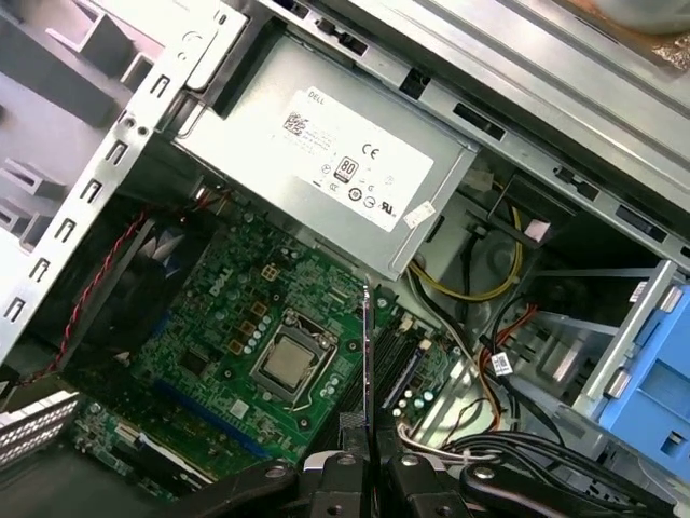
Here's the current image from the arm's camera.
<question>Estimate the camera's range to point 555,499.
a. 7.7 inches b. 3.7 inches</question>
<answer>b. 3.7 inches</answer>
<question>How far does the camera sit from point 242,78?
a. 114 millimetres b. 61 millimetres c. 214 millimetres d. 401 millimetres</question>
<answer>c. 214 millimetres</answer>
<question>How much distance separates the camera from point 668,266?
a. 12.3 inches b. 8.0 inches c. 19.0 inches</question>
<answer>b. 8.0 inches</answer>
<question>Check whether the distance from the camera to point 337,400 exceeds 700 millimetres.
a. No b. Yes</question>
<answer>a. No</answer>
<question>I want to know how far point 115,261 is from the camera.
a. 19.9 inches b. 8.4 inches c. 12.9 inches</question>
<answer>b. 8.4 inches</answer>
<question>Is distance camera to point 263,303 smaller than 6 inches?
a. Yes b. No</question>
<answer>b. No</answer>
